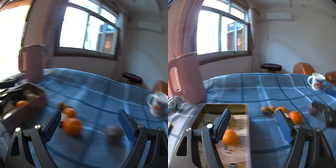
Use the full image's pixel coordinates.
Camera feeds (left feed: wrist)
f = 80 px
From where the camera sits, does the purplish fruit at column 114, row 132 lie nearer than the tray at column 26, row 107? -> Yes
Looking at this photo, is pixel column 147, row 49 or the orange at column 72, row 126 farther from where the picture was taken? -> Pixel column 147, row 49
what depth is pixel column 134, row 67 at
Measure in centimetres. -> 205.9 centimetres
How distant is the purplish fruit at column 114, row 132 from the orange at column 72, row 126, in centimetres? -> 9.4 centimetres
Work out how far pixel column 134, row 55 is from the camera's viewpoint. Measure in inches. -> 77.8 inches
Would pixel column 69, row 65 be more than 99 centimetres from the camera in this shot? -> Yes
